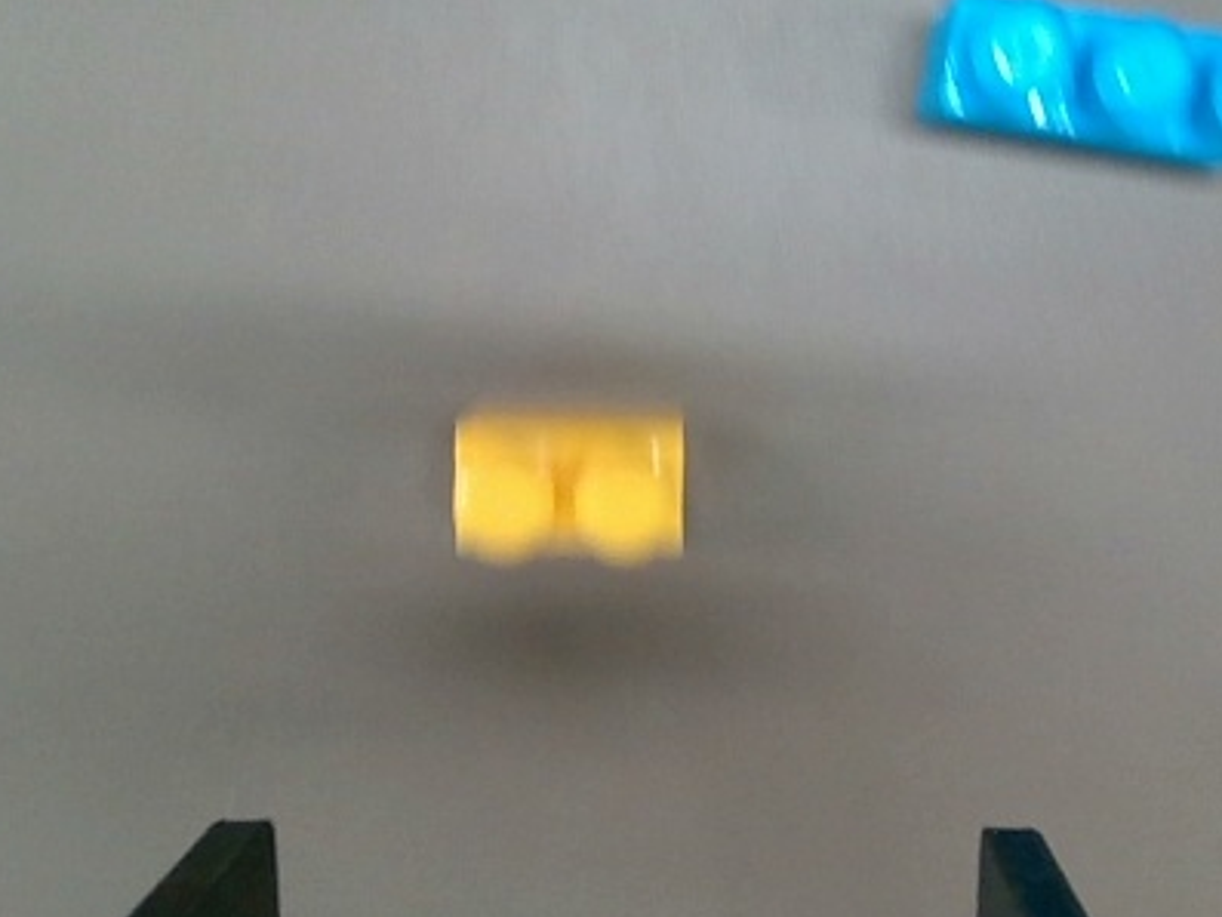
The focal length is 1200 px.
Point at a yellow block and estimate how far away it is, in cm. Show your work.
Pixel: (546, 481)
Edge pixels: (457, 485), (681, 490)
Apparent size = √((681 - 457)² + (490 - 485)²) = 224 px
True size ≈ 6.0 cm
Depth = focal length · true size / apparent size = 1200 · 6.0 / 224 = 32.1 cm
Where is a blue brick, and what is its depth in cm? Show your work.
Pixel: (1023, 66)
Edge pixels: (1108, 149), (1131, 15)
Apparent size = √((1131 - 1108)² + (149 - 15)²) = 136 px
True size ≈ 3.5 cm
Depth = focal length · true size / apparent size = 1200 · 3.5 / 136 = 30.9 cm
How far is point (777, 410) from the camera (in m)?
0.370
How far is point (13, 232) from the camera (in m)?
0.349
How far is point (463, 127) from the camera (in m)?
0.349
